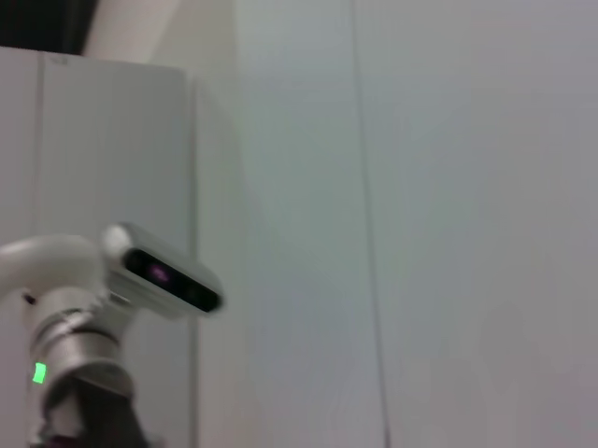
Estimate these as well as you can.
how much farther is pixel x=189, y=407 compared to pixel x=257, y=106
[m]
Around 0.30m

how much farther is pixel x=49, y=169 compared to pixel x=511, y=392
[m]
Around 0.82m

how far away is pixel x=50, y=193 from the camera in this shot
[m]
Around 1.34m

